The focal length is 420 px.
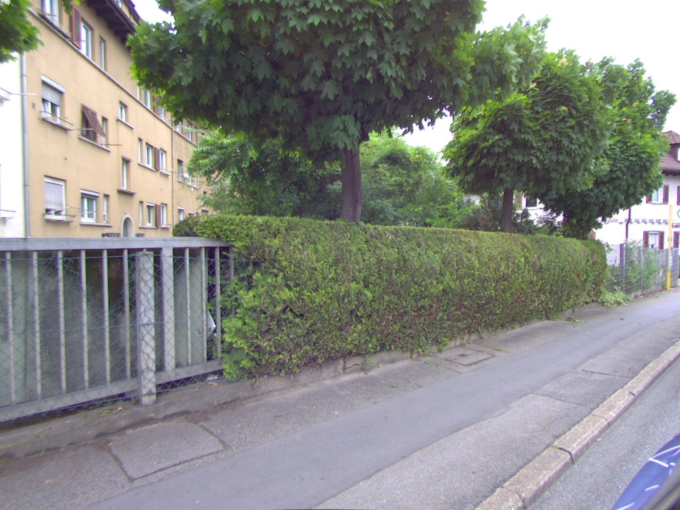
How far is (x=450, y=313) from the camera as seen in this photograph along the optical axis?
583 centimetres

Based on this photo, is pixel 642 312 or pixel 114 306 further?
pixel 642 312

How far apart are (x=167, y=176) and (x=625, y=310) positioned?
890 inches

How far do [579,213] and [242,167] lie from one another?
9384 millimetres

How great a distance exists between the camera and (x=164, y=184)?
77.7ft

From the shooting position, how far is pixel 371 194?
41.7ft

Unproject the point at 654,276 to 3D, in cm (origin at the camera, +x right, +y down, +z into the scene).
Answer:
(1127, 72, 1557)

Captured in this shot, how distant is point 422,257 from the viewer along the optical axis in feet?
17.1

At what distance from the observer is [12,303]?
269 centimetres

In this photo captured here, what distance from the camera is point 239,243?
3586 mm

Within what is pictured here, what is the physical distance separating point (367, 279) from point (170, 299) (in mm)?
2052

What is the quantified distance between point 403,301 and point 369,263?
76 centimetres

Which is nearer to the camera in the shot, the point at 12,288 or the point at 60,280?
the point at 12,288

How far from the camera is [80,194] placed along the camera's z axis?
14.6 m

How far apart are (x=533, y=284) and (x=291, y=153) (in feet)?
16.0

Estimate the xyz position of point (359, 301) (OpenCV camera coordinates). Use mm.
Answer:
(201, 462, 4419)

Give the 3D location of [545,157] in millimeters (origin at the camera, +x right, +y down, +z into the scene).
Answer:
(3390, -1545, 7087)

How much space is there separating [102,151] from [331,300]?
1582 centimetres

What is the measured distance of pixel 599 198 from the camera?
10.0 m

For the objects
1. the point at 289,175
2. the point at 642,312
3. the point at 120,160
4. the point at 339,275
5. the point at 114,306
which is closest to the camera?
the point at 114,306

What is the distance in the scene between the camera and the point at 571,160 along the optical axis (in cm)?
712

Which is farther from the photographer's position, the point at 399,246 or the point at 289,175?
the point at 289,175

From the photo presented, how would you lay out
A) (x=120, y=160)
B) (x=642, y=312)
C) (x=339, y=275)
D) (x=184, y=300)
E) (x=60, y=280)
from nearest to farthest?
(x=60, y=280) → (x=184, y=300) → (x=339, y=275) → (x=642, y=312) → (x=120, y=160)
